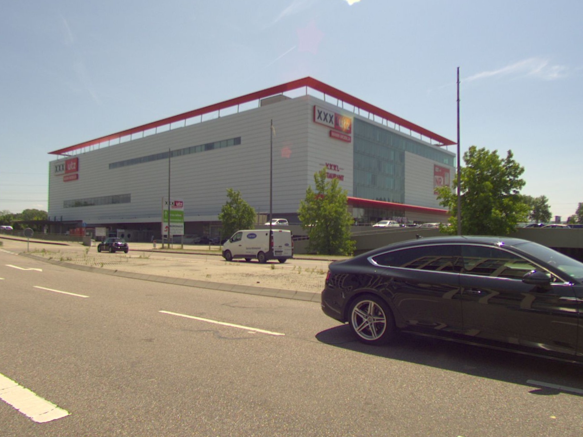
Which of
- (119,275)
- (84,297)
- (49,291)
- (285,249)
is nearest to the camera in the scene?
(84,297)

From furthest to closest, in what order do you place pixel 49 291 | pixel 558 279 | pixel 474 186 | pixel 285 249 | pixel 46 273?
pixel 474 186, pixel 285 249, pixel 46 273, pixel 49 291, pixel 558 279

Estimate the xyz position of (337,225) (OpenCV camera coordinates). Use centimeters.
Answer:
(388, 58, 3830)

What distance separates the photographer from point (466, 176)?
3101cm

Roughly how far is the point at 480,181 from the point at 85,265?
1010 inches

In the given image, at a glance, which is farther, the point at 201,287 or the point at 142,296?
the point at 201,287

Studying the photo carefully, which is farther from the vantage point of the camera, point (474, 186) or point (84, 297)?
point (474, 186)

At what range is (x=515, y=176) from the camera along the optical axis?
30.0 meters

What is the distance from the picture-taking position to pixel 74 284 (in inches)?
490

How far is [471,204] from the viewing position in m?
31.6

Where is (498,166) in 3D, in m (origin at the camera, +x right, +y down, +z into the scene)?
(13.99, -3.40, 31.10)

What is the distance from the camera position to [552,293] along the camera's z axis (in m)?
4.43

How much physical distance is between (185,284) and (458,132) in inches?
832

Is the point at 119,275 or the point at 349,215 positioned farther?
the point at 349,215

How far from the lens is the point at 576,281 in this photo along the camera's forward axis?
4434 mm

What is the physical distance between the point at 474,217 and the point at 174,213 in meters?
33.0

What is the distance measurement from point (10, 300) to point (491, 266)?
9.44 metres

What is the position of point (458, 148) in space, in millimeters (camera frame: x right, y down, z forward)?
(10015, -4086, 27473)

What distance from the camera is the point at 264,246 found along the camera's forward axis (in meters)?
25.3

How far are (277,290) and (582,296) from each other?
6755 mm

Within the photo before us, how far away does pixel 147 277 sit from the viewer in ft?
45.0

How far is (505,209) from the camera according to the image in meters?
30.6

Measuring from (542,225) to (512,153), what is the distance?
216 inches
